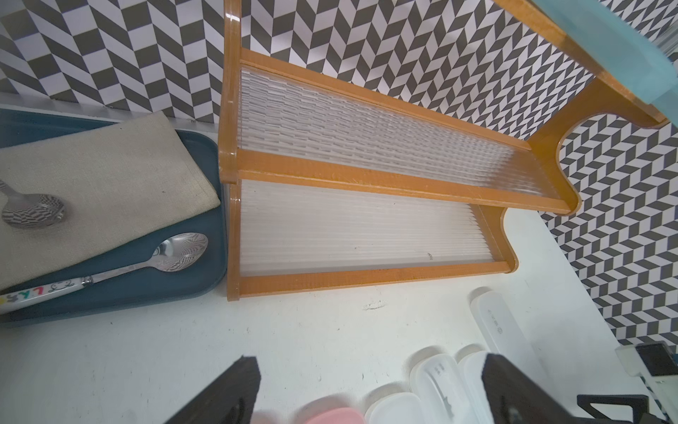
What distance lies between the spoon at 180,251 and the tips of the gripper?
Roughly 0.246 m.
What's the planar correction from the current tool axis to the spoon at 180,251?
Left 0.189 m, then down 0.048 m.
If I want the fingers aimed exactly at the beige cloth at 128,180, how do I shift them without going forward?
Left 0.257 m, then up 0.011 m.
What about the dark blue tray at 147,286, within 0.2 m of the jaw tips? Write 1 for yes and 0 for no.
0
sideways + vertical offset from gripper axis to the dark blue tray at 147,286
Left 0.213 m, then down 0.071 m.
